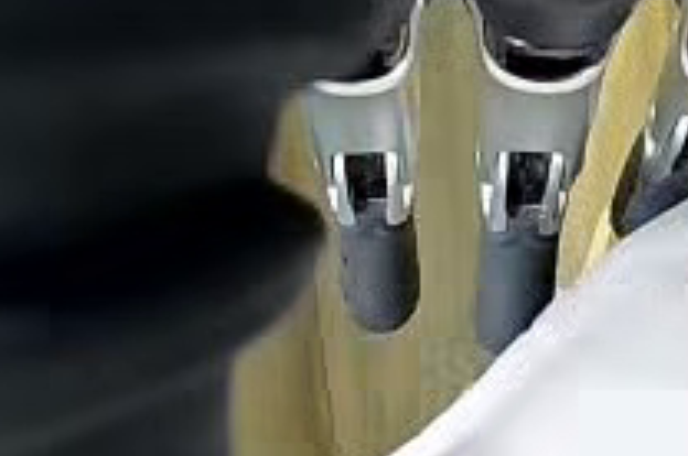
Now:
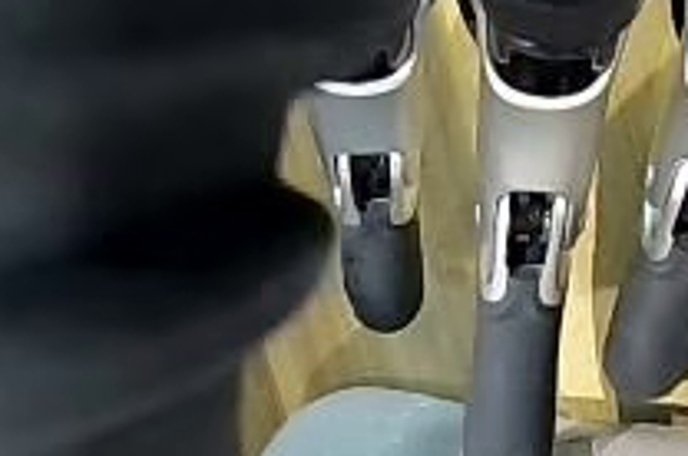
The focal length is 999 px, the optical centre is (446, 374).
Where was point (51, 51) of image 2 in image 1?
on the gripper
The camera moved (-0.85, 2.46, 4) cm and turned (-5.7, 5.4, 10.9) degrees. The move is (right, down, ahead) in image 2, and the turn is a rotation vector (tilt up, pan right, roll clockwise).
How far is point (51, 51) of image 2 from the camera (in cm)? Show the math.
In image 1: it moves with the camera, so can't triangulate
Depth: about 4.5 cm
